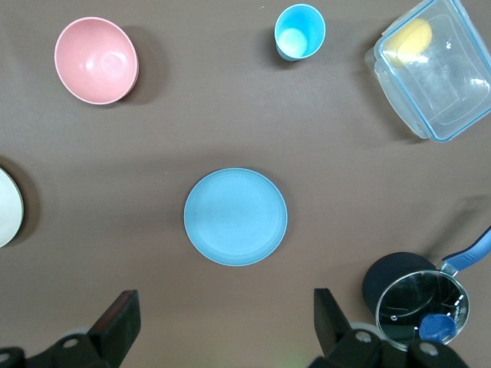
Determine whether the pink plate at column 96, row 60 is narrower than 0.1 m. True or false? False.
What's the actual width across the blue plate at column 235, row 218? 0.202 m.
